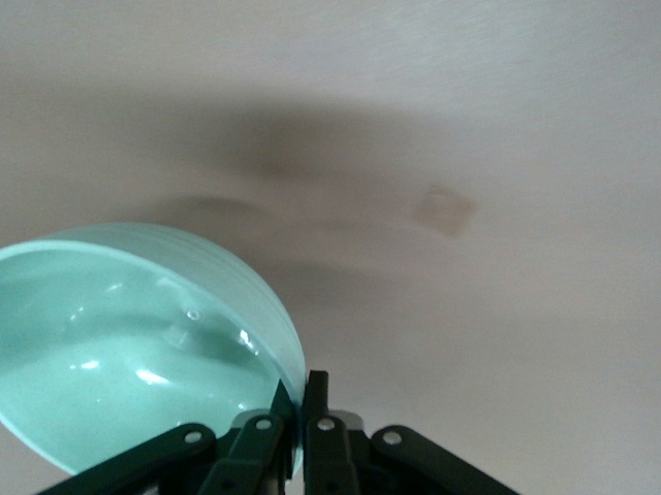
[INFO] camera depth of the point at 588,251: 8.8 in
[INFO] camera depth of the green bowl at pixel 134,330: 6.8 in
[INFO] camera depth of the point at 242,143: 8.4 in
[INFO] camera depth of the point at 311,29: 7.5 in
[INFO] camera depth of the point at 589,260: 8.9 in
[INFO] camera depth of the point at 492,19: 7.2 in
